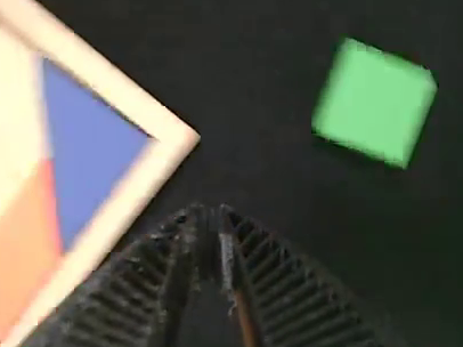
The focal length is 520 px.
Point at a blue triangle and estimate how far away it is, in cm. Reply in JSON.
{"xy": [95, 143], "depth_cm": 18.2}
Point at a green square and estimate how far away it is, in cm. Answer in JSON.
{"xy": [376, 97], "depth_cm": 19.2}
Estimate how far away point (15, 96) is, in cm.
17.9
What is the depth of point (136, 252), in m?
0.109
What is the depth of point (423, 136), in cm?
20.6
